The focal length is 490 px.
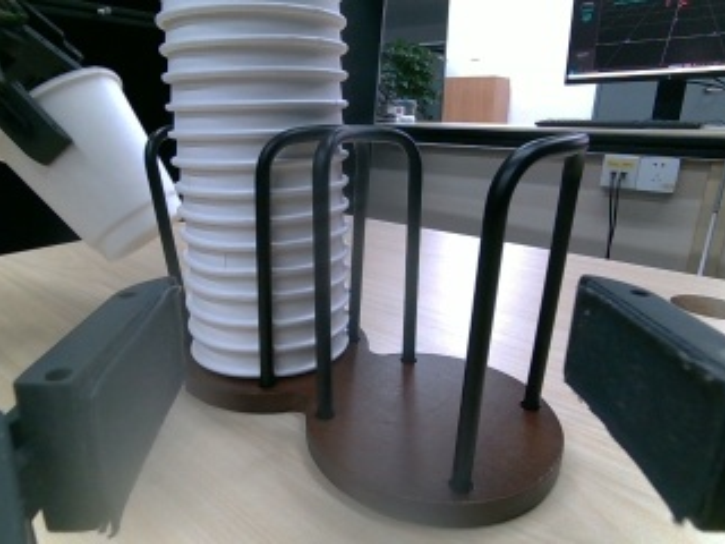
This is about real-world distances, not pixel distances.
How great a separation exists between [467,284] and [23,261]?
1.380 feet

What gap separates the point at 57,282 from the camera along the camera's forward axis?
0.401 metres

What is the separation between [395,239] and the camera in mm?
543

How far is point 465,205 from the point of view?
1640 millimetres

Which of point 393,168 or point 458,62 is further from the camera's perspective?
point 458,62

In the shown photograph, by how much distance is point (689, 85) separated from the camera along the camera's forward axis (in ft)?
5.147

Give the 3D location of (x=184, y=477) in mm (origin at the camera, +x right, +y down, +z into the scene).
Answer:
(-70, 81, 190)

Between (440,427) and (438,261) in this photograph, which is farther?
(438,261)

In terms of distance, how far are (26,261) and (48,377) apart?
0.493 metres

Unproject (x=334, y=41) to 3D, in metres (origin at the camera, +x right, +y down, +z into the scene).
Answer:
(-0.013, -0.101, 0.214)

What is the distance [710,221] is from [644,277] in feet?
3.431

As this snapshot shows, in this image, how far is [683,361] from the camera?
7.2 cm

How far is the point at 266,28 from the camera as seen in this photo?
19.5cm

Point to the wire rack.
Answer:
(420,375)

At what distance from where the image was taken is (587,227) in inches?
56.67

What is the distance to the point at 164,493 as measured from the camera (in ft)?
0.593

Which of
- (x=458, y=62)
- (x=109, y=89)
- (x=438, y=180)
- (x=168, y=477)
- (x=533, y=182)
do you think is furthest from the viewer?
(x=458, y=62)

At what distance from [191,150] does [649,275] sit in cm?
40.6
